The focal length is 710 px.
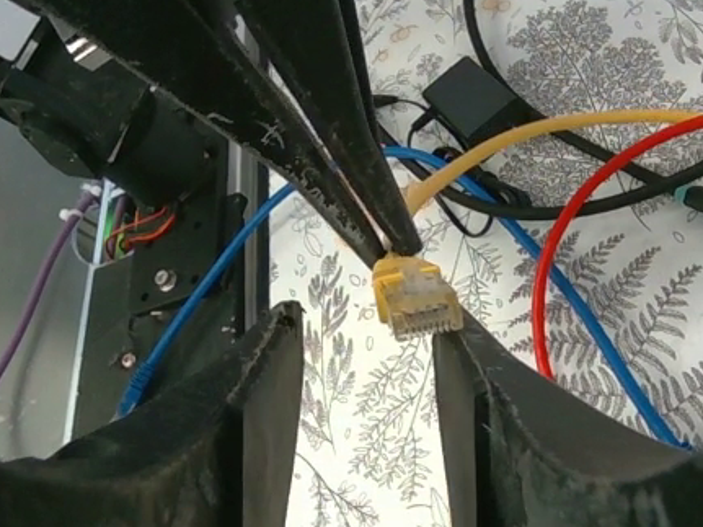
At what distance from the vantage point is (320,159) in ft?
0.500

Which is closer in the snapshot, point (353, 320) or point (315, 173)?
point (315, 173)

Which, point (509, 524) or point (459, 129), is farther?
point (459, 129)

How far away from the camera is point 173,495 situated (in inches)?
2.24

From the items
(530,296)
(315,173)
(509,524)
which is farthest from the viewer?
(530,296)

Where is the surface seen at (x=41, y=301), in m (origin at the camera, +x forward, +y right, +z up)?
(0.520, -0.225, -0.027)

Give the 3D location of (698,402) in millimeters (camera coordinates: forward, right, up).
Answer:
(286, 142, -56)

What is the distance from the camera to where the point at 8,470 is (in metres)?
0.039

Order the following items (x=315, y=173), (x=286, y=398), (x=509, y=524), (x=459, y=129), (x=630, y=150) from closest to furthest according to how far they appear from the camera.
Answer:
(x=509, y=524)
(x=286, y=398)
(x=315, y=173)
(x=630, y=150)
(x=459, y=129)

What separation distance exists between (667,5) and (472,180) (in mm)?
147

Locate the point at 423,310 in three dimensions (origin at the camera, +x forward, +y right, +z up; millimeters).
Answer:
(137, 14, -9)

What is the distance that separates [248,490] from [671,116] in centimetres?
30.8

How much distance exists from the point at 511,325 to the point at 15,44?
29.1 cm

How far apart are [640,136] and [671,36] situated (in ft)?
0.207

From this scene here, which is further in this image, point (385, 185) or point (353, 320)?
point (353, 320)

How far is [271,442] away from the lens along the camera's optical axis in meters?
0.105

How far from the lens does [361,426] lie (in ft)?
1.166

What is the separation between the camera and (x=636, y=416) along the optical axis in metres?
0.295

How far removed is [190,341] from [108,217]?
15.3 cm

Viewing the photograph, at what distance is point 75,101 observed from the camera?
0.380 meters

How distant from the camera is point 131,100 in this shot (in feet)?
1.311

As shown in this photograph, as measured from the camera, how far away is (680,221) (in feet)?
1.049
